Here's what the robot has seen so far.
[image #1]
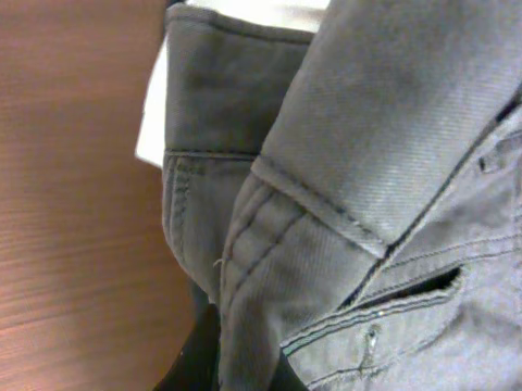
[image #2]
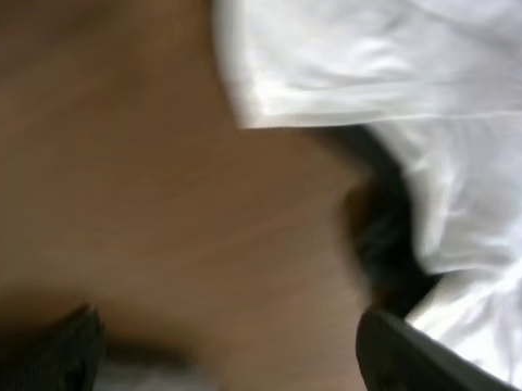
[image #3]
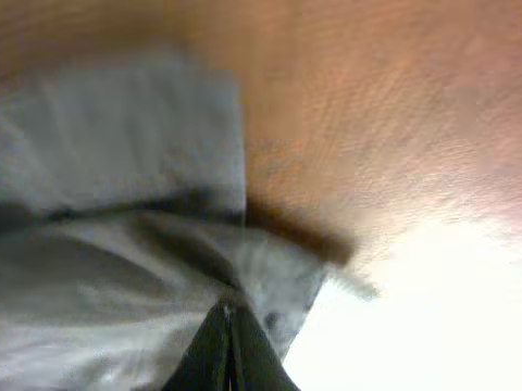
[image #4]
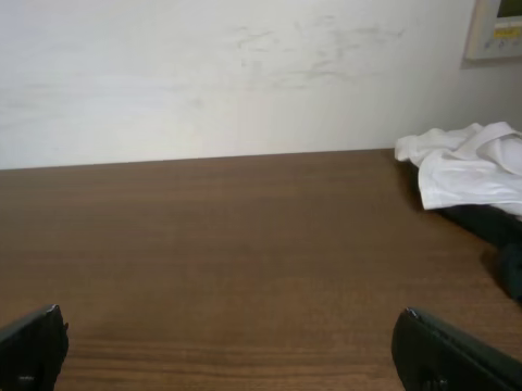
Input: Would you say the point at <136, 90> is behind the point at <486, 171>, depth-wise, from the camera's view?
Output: yes
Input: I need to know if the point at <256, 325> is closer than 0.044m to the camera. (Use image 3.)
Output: no
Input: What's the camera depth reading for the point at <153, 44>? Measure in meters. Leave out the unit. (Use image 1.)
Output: 0.187
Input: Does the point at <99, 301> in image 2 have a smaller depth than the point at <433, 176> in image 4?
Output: yes
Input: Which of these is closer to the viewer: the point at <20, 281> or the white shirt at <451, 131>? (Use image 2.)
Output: white shirt at <451, 131>
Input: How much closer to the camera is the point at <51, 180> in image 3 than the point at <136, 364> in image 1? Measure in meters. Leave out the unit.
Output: 0.067
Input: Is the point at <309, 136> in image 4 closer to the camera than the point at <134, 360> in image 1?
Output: no
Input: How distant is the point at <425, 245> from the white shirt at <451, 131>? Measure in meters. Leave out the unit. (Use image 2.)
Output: 0.066
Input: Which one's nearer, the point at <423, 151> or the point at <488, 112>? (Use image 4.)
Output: point at <423, 151>
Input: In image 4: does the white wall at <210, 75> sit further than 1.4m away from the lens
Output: no
